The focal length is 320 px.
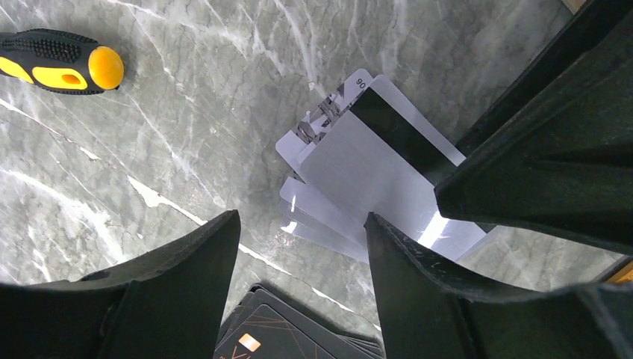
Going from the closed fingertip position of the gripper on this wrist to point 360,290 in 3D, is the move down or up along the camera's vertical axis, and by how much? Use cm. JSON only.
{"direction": "down", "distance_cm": 4.1}

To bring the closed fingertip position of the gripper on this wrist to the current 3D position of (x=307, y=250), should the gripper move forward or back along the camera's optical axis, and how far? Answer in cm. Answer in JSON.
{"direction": "forward", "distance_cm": 2.0}

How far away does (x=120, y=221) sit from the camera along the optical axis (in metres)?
0.180

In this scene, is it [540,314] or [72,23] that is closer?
[540,314]

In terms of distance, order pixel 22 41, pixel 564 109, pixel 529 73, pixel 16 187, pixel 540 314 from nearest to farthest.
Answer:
pixel 540 314, pixel 564 109, pixel 529 73, pixel 22 41, pixel 16 187

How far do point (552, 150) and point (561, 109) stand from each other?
0.012 meters

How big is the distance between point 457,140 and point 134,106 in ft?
0.511

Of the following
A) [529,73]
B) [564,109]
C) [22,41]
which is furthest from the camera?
[22,41]

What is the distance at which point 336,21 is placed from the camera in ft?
0.450

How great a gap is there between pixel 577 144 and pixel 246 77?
126 mm

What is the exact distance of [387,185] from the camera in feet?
0.490

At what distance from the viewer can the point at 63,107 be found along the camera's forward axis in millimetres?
164

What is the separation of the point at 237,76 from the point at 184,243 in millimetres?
84

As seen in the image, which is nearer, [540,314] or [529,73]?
[540,314]

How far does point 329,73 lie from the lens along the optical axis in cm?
14.4

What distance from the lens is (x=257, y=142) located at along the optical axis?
15.7cm

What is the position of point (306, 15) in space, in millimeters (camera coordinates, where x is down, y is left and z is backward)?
(-71, 4, -138)

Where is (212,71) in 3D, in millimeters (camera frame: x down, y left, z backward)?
(-51, 48, -150)

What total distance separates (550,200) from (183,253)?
10.8 centimetres

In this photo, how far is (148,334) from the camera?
0.069 meters

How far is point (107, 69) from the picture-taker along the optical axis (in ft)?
0.451

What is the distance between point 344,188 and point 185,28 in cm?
10.3

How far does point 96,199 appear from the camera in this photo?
6.99 inches

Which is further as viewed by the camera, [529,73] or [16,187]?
[16,187]

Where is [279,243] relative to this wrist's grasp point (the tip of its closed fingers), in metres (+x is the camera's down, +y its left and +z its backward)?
(0.015, 0.013, -0.022)

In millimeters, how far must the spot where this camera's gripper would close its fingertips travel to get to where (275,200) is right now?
22

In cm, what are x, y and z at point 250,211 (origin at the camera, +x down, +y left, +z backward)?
(1.5, 3.4, -16.8)
